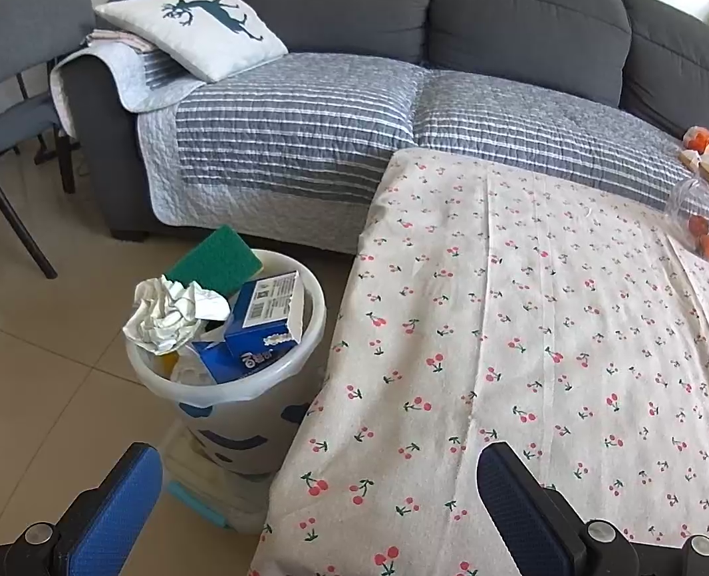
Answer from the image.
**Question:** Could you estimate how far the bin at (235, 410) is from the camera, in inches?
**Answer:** 11.8in

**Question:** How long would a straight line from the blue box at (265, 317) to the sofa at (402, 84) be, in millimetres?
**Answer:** 692mm

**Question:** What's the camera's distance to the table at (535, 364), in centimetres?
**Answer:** 29.6cm

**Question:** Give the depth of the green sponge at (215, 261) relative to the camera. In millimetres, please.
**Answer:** 368mm

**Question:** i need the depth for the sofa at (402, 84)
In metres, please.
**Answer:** 0.799m

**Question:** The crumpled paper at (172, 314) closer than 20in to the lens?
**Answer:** yes

